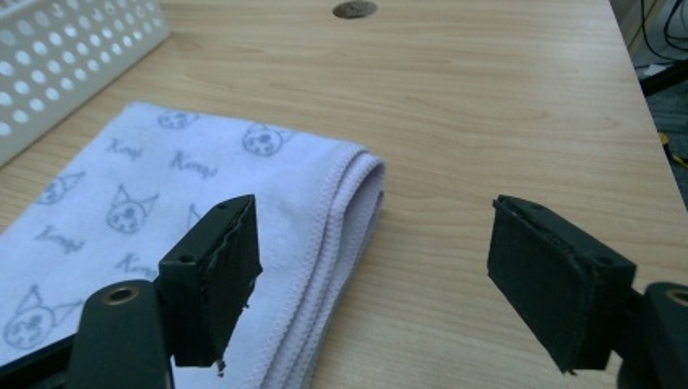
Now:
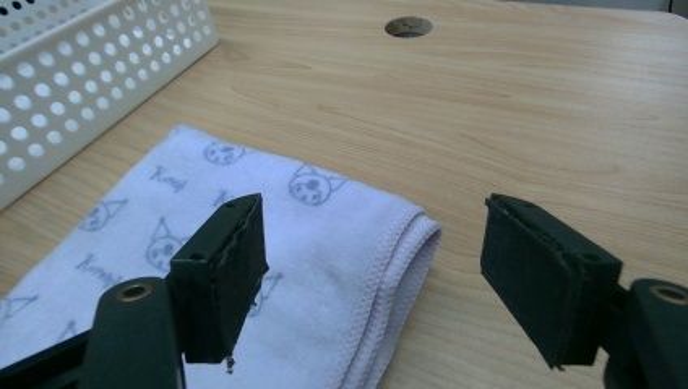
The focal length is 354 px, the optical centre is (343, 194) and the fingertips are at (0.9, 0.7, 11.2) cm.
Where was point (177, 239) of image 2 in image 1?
[138, 202]
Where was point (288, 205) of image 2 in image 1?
[242, 158]
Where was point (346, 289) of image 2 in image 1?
[298, 220]
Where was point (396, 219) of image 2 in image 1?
[341, 156]
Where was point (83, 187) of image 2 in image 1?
[35, 175]
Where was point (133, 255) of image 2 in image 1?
[94, 221]
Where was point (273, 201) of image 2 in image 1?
[228, 156]
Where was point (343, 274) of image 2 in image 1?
[295, 207]
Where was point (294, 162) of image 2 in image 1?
[246, 122]
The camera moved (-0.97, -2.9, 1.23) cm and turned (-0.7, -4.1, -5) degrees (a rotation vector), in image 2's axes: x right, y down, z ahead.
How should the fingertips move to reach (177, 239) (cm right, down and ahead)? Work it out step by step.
Match in image 1: (138, 202)
Lens distortion: small
Corrected for the turn = (138, 202) rotated by (0.7, 4.1, 5) degrees = (171, 181)
Shift in y = 181 - 239 = -58 px
Pixels from centre = 181 - 194 = -13 px
Depth = (focal length * move down - pixels from centre * move ahead) / shift = (354 * (-2.9) - (-13) * 1.23) / (-58) = (-1026.6 - (-15.99)) / (-58) = -1010.61 / (-58) = 17.4 cm
Right of the camera = (x - centre x) * depth / focal length = (177 - 343) * 17.4 / 354 = -8.2 cm
Down from the camera = (y - centre y) * depth / focal length = (239 - 194) * 17.4 / 354 = 2.2 cm
Offset = (right, down, depth) - fingertips = (-8.2, 2.2, 17.4) - (0.9, 0.7, 11.2) = (-9.1, 1.5, 6.2) cm
Would the fingertips close on that exact spot? no
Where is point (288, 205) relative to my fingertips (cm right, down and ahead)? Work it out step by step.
Match in image 1: (242, 158)
Lens distortion: small
Corrected for the turn = (242, 158) rotated by (0.7, 4.1, 5) degrees = (272, 147)
Shift in y = 147 - 205 = -58 px
Pixels from centre = 147 - 194 = -47 px
Depth = (focal length * move down - pixels from centre * move ahead) / shift = (354 * (-2.9) - (-47) * 1.23) / (-58) = (-1026.6 - (-57.81)) / (-58) = -968.79 / (-58) = 16.7 cm
Right of the camera = (x - centre x) * depth / focal length = (288 - 343) * 16.7 / 354 = -2.6 cm
Down from the camera = (y - centre y) * depth / focal length = (205 - 194) * 16.7 / 354 = 0.5 cm
Offset = (right, down, depth) - fingertips = (-2.6, 0.5, 16.7) - (0.9, 0.7, 11.2) = (-3.5, -0.2, 5.5) cm
Would the fingertips close on that exact spot? no
